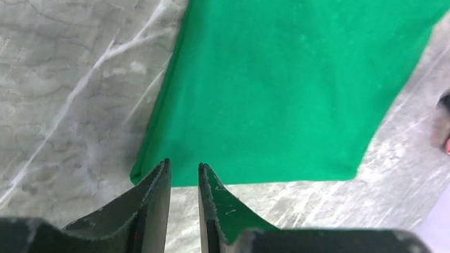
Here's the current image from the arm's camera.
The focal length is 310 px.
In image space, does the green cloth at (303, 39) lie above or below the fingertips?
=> In the camera image, the green cloth at (303, 39) is above the fingertips.
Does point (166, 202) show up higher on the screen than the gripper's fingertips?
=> No.
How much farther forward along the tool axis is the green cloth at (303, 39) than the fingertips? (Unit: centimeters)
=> I'd say 9 cm.
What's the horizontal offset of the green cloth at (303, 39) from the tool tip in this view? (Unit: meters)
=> 0.07 m to the right or so.
